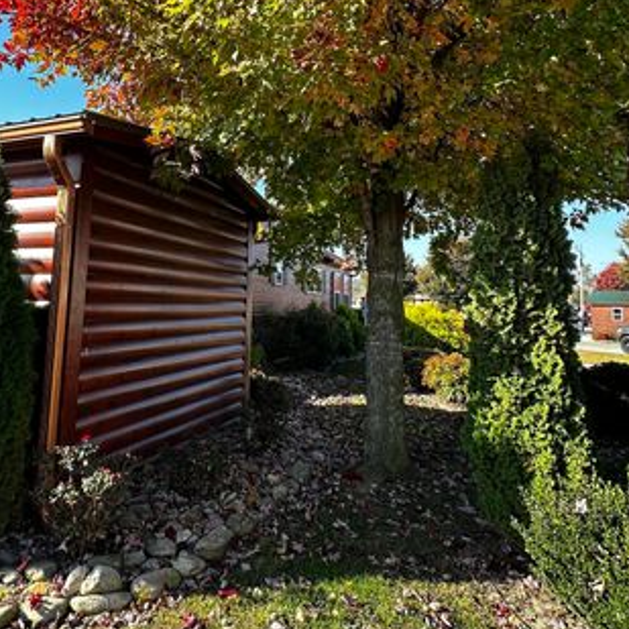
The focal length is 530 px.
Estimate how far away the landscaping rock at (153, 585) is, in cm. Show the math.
Endpoints: (133, 596), (177, 572)
True span ≈ 35.5 cm
Apparent span = √((177 - 133)² + (596 - 572)²) = 50 px
Distance = focal length × true span / apparent span = 530 × 35.5 / 50 = 376.3 cm
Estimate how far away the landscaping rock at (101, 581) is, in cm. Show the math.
Endpoints: (80, 587), (123, 587)
True span ≈ 29.9 cm
Apparent span = 123 - 80 = 43 px
Distance = focal length × true span / apparent span = 530 × 29.9 / 43 = 368.5 cm
